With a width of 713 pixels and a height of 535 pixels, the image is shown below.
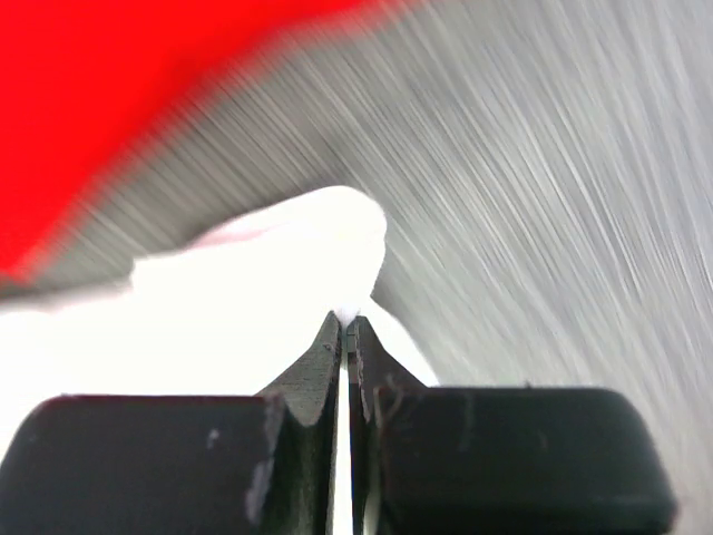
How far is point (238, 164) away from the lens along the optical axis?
6.16 inches

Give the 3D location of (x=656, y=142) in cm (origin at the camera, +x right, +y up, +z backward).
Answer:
(13.8, 5.9, -19.9)

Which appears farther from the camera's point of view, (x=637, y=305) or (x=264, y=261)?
(x=637, y=305)

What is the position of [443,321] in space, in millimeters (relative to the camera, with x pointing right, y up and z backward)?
(42, -25, -215)

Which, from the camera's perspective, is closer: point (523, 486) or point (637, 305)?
point (523, 486)

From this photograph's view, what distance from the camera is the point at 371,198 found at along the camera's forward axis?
175 mm

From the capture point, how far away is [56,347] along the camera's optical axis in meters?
0.169

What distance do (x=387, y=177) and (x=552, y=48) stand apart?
8.0 cm

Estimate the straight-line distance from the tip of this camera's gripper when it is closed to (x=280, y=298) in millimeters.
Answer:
37

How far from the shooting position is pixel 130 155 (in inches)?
5.74

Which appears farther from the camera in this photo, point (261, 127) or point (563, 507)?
point (261, 127)

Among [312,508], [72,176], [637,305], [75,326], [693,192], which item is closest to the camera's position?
[312,508]

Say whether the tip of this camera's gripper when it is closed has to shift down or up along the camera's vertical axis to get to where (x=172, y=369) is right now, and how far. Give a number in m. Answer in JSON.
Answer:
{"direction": "down", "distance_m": 0.024}

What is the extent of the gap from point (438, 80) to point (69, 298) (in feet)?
0.524

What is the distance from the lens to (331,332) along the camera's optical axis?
0.405 ft

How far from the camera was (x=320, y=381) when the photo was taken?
88mm

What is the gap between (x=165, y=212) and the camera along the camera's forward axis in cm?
15.7

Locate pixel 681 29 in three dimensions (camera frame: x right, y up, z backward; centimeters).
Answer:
(13.2, 9.8, -17.7)

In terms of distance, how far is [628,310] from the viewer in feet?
0.810

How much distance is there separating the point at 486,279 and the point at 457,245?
26 millimetres

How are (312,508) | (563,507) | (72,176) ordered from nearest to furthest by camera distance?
1. (563,507)
2. (312,508)
3. (72,176)

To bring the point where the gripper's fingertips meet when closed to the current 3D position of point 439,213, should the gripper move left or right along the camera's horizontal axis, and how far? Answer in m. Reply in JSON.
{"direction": "right", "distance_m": 0.038}

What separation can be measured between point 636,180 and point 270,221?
0.172 meters

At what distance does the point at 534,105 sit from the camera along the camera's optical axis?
0.575ft

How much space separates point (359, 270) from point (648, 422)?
0.883 ft

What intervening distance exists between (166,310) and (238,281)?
32 mm

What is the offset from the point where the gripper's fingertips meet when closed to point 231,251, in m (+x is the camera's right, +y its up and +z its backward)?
(-0.045, 0.025, -0.018)
